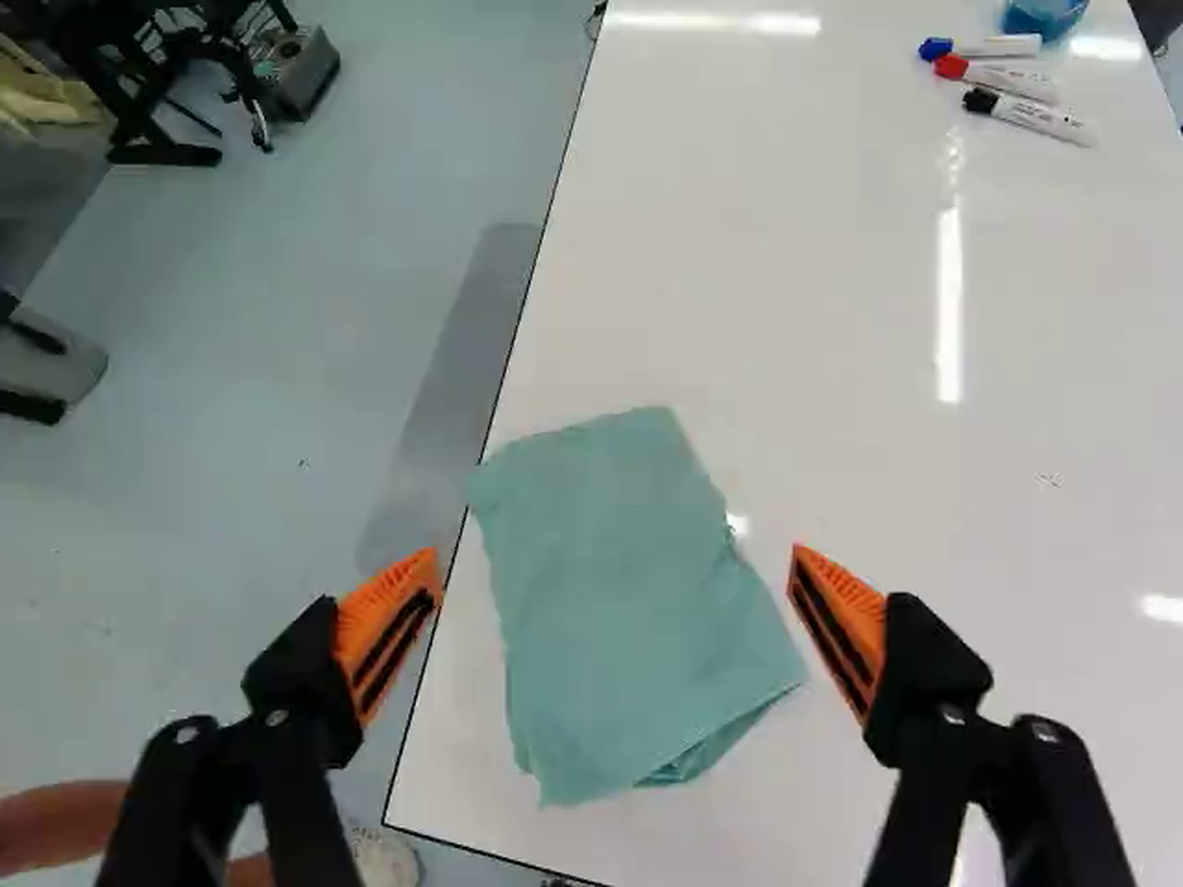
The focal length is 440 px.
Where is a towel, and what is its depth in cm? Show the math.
Pixel: (618, 601)
Opposite edges: (599, 415), (673, 783)
Apparent size = sqrt((673 - 599)^2 + (783 - 415)^2) = 375 px
Actual size: about 23.7 cm
Distance from the camera = focal length * actual size / apparent size = 440 * 23.7 / 375 = 27.8 cm
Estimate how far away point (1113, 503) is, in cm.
29.8
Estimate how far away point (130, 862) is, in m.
0.075
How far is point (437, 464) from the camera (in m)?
1.196
